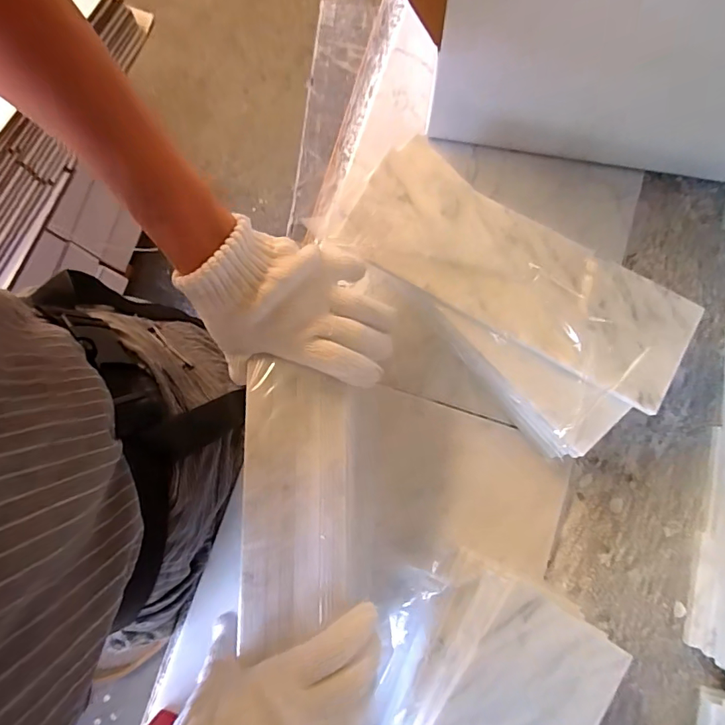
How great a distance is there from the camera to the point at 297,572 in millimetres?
334

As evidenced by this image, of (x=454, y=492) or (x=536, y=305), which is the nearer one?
(x=536, y=305)

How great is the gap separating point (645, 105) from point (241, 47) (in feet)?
4.981

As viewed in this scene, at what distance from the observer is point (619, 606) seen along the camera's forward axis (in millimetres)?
434

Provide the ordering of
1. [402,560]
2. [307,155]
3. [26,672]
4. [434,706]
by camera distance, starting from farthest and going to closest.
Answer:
[307,155]
[402,560]
[434,706]
[26,672]

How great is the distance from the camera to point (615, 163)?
480 millimetres

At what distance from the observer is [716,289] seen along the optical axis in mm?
478

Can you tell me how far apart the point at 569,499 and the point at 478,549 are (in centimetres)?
10.7

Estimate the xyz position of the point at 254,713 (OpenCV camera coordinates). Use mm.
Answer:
(-67, 218, 284)

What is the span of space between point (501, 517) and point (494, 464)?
0.049 meters

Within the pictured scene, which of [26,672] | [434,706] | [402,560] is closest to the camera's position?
[26,672]

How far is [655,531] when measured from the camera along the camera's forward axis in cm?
43.9

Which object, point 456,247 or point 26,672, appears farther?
point 456,247

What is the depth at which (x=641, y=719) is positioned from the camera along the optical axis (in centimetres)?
42.1

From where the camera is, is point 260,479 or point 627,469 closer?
point 260,479

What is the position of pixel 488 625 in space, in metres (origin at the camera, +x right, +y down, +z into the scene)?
(0.097, 0.202, 0.352)

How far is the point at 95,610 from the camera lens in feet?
0.730

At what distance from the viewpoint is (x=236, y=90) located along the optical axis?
1.449 metres

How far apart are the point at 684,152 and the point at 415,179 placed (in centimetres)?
27.0

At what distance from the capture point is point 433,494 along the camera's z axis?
436 millimetres

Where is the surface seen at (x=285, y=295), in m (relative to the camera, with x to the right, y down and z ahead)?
(-0.054, -0.047, 0.319)

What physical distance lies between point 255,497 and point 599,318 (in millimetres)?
311

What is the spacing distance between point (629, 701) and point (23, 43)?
65.4 centimetres
